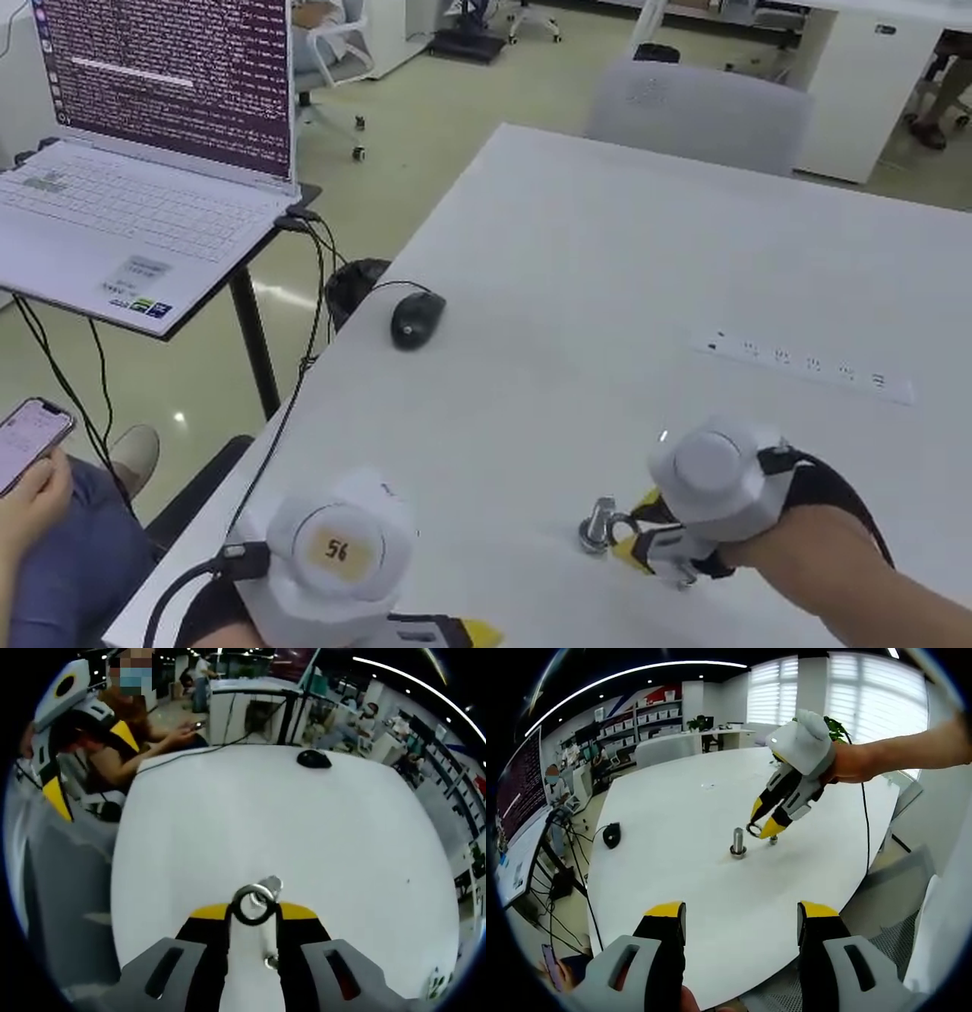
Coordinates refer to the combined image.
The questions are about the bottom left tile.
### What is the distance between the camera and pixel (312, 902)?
Roughly 0.205 m.

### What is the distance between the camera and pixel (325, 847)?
Roughly 0.258 m.

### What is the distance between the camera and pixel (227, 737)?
Roughly 1.792 m.

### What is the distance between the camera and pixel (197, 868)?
Roughly 0.218 m.

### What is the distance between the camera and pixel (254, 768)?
Roughly 0.352 m.

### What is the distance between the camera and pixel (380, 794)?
Roughly 0.392 m.

